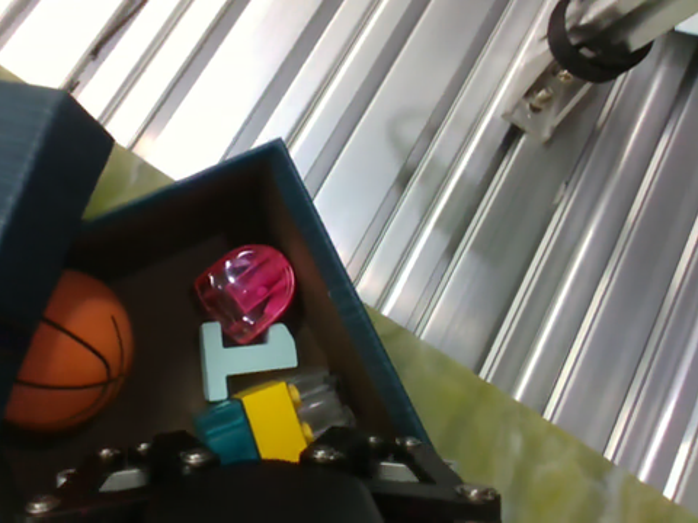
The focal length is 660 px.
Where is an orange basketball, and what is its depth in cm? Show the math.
Pixel: (79, 358)
Edge pixels: (46, 430), (109, 290)
Size in the image = sqrt((109 - 46)^2 + (430 - 290)^2) = 154 px
Real size: about 5.4 cm
Depth = focal length * real size / size in the image = 660 * 5.4 / 154 = 23.1 cm
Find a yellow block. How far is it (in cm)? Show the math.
Pixel: (269, 400)
Edge pixels: (253, 433), (298, 415)
Size in the image = sqrt((298 - 253)^2 + (433 - 415)^2) = 48 px
Real size: about 1.9 cm
Depth = focal length * real size / size in the image = 660 * 1.9 / 48 = 26.1 cm
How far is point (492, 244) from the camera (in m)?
0.340
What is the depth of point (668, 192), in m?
0.370
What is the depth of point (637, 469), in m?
0.334
